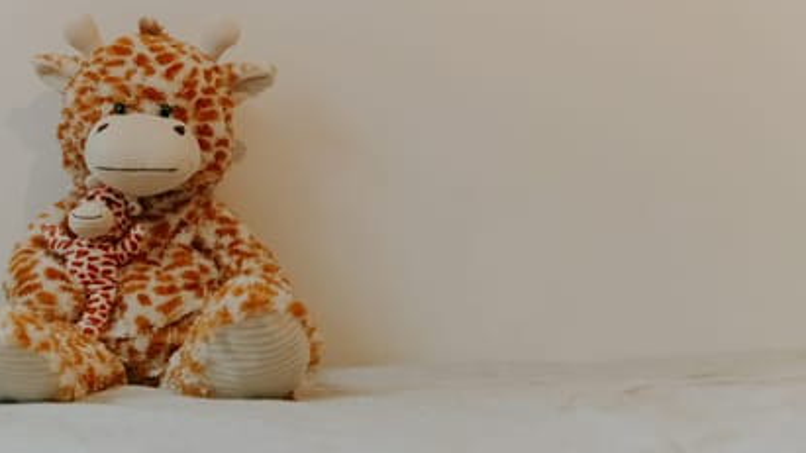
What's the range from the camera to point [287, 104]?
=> Roughly 1.28 metres.
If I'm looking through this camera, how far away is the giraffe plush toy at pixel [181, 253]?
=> Its depth is about 1.14 metres.
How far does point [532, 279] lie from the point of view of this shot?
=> 1.26 metres, roughly.
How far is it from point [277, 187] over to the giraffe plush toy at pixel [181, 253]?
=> Just about 0.16 metres.
